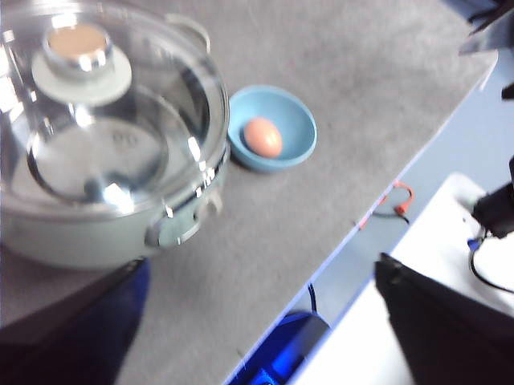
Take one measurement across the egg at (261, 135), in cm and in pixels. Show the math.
True size: about 5.7 cm
Edge pixels: (248, 122), (279, 153)
Size in pixels = sqrt((279 - 248)^2 + (153 - 122)^2) = 44 px
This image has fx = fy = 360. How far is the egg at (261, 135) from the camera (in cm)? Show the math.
Distance = focal length * true size / size in pixels = 360 * 5.7 / 44 = 46.6 cm
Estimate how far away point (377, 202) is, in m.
0.502
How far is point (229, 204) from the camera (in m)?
0.444
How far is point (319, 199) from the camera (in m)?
0.480
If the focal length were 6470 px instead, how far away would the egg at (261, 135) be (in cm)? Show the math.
Distance = focal length * true size / size in pixels = 6470 * 5.7 / 44 = 838.2 cm
